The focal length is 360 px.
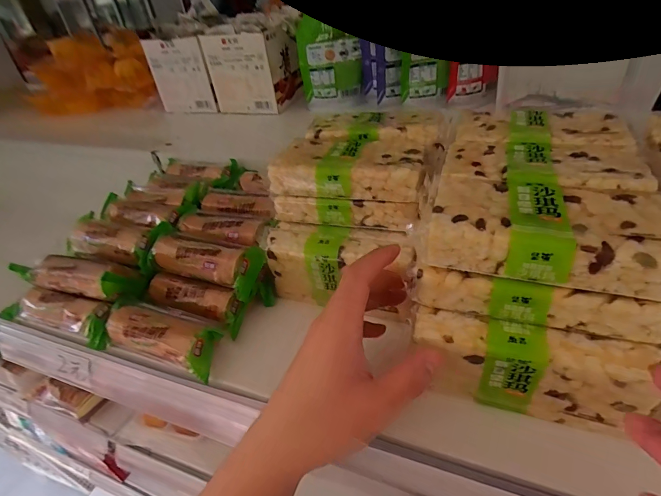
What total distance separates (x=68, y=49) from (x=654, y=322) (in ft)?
3.946

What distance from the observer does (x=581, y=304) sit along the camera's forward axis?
22.3 centimetres

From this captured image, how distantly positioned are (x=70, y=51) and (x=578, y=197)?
112.7 centimetres

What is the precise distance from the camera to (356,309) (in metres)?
0.238

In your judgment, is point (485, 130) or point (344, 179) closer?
point (344, 179)

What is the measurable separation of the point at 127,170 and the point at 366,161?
3.814ft

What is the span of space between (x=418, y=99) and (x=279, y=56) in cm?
27.0

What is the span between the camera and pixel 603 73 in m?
0.517

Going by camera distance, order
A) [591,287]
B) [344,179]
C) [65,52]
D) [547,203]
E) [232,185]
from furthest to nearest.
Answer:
1. [65,52]
2. [232,185]
3. [344,179]
4. [547,203]
5. [591,287]

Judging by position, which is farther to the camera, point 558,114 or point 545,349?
point 558,114

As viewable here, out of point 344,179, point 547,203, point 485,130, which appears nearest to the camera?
point 547,203

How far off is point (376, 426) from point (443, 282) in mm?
103

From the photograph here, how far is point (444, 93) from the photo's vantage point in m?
0.615

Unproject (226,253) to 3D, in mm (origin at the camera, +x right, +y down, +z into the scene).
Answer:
(-107, 5, 369)

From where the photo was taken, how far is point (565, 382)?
0.768 ft

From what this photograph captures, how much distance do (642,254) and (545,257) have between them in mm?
48

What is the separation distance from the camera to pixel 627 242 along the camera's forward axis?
0.686 ft

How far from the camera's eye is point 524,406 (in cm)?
26.4

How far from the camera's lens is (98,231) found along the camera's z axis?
1.377 ft

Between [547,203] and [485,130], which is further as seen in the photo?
[485,130]

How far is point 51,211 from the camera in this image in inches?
40.55

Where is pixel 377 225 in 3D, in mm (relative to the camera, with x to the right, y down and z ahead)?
(47, -22, 356)

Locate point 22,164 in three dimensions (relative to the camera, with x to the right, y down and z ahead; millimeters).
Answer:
(-780, -210, 912)
